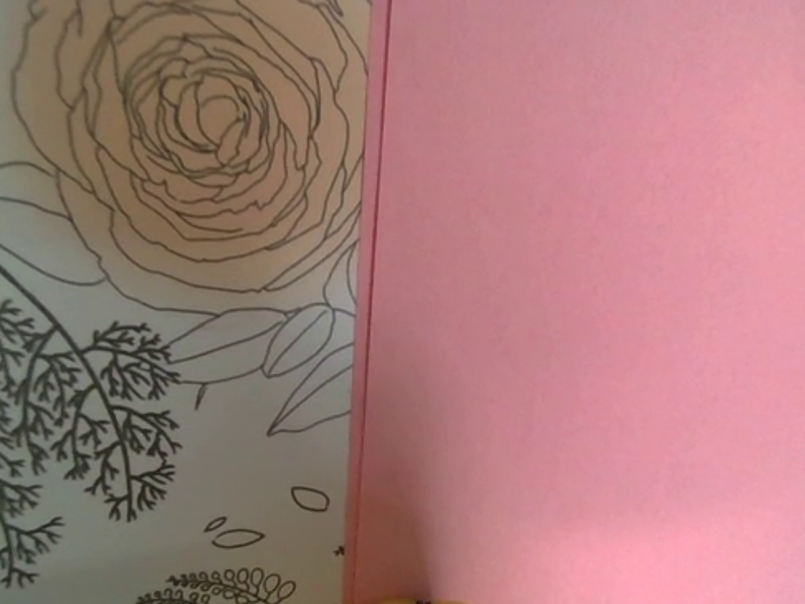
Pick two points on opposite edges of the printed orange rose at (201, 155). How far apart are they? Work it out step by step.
True span ≈ 3.3 cm
Edge pixels: (43, 155), (361, 155)
Apparent span = 361 - 43 = 318 px
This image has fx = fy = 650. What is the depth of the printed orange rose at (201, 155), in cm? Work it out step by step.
Distance from the camera = focal length · true span / apparent span = 650 · 3.3 / 318 = 6.7 cm
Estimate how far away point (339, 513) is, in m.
0.09
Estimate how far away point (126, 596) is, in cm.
7.9
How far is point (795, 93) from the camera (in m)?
0.09
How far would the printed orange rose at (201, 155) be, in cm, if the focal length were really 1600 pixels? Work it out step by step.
Distance from the camera = focal length · true span / apparent span = 1600 · 3.3 / 318 = 16.6 cm
